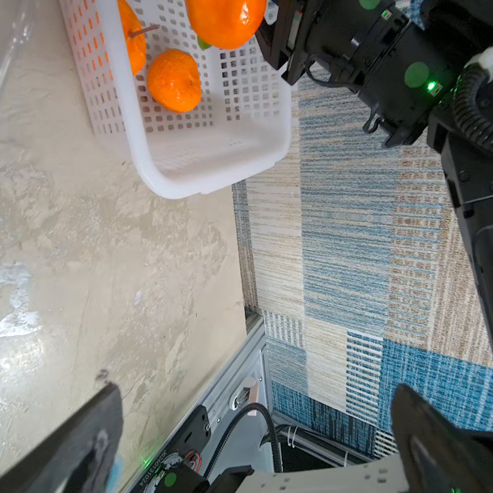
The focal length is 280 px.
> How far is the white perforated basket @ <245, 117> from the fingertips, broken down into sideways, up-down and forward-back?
left: 1.9 cm, up: 5.6 cm, forward: 36.4 cm
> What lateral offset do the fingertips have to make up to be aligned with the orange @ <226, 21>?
left: 2.5 cm
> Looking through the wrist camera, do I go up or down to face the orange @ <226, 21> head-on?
up
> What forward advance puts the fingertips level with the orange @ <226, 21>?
around 19.9 cm
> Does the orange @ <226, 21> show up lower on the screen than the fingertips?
no
